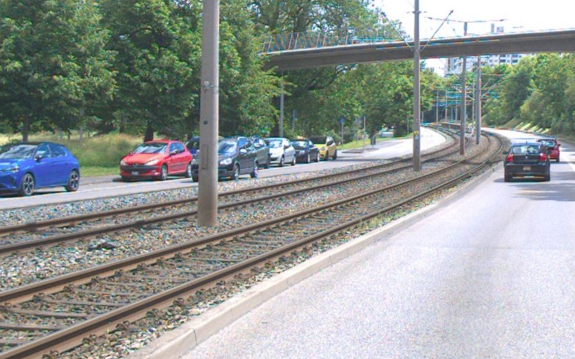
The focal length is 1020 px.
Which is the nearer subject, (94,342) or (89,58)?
(94,342)

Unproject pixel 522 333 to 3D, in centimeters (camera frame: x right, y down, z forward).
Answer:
(185, 117, 801)

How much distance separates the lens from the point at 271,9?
72811mm

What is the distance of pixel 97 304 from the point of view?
1064 centimetres

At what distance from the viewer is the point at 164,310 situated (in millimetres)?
10013

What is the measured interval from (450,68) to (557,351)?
7146 cm

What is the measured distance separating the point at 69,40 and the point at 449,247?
26.0 meters

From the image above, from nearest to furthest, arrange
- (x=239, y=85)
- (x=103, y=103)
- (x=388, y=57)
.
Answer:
1. (x=103, y=103)
2. (x=239, y=85)
3. (x=388, y=57)

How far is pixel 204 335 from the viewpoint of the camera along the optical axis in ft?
25.2

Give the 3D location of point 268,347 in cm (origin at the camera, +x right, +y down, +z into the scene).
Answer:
(-13, 115, 746)

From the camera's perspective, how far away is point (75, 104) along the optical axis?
1512 inches

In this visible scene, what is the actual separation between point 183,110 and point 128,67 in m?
3.01

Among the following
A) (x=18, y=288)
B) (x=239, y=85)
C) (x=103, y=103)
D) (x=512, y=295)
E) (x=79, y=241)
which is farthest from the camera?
(x=239, y=85)

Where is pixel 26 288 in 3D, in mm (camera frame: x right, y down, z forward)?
(-2610, 1036, 10715)

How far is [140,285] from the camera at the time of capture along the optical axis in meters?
11.9

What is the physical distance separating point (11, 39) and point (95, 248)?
23042 millimetres

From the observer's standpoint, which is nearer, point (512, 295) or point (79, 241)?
point (512, 295)

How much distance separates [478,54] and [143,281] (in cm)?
5433

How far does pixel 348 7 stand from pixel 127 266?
61.6m

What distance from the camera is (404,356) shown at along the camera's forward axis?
24.0ft

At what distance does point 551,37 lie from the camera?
61.4 m

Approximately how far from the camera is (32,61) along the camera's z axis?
36.5 metres

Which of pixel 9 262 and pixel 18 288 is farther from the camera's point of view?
pixel 9 262
